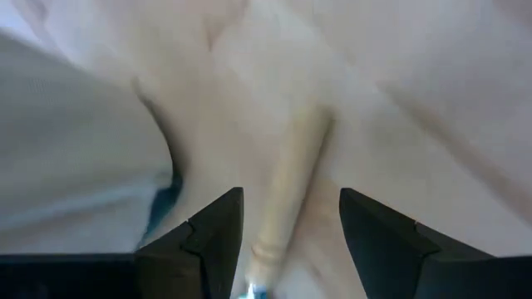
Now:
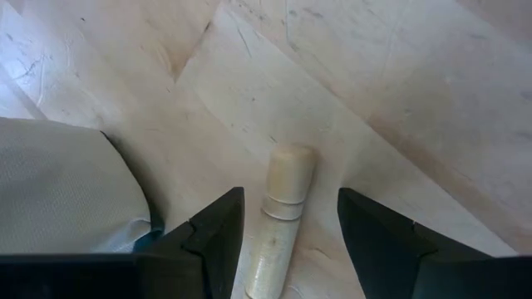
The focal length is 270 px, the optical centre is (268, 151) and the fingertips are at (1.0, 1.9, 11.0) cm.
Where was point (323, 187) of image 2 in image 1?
[337, 146]
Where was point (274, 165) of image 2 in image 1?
[292, 126]
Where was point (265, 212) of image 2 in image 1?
[278, 167]
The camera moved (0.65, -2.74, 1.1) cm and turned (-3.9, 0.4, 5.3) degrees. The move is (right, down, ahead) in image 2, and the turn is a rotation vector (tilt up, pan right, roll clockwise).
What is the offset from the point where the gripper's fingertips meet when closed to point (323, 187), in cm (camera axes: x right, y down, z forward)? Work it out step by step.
Match in image 1: (337, 146)
Lens distortion: small
With the camera's turn undone = (337, 146) rotated by (3.9, -0.4, -5.3) degrees = (334, 121)
Parallax in y = 121 − 187 = -66 px
Pixels from centre = 121 − 151 = -30 px
Depth = (focal length × move down − pixels from centre × move ahead) / parallax = (270 × (-2.74) − (-30) × 1.1) / (-66) = (-739.8 − (-33)) / (-66) = -706.8 / (-66) = 10.7 cm
Right of the camera = (x − centre x) × depth / focal length = (323 − 268) × 10.7 / 270 = 2.2 cm
Down from the camera = (y − centre y) × depth / focal length = (187 − 151) × 10.7 / 270 = 1.4 cm
Offset = (right, down, depth) − fingertips = (2.2, 1.4, 10.7) − (1.0, 1.9, 11.0) = (1.2, -0.5, -0.3) cm
Is that point where the fingertips would close? yes
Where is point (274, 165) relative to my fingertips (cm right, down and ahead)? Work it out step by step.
Match in image 1: (292, 126)
Lens distortion: small
With the camera's turn undone = (292, 126) rotated by (3.9, -0.4, -5.3) degrees = (287, 105)
Parallax in y = 105 − 165 = -60 px
Pixels from centre = 105 − 151 = -46 px
Depth = (focal length × move down − pixels from centre × move ahead) / parallax = (270 × (-2.74) − (-46) × 1.1) / (-60) = (-739.8 − (-50.6)) / (-60) = -689.2 / (-60) = 11.5 cm
Right of the camera = (x − centre x) × depth / focal length = (274 − 268) × 11.5 / 270 = 0.3 cm
Down from the camera = (y − centre y) × depth / focal length = (165 − 151) × 11.5 / 270 = 0.6 cm
Offset = (right, down, depth) − fingertips = (0.3, 0.6, 11.5) − (1.0, 1.9, 11.0) = (-0.7, -1.3, 0.5) cm
Is that point where the fingertips would close? maybe
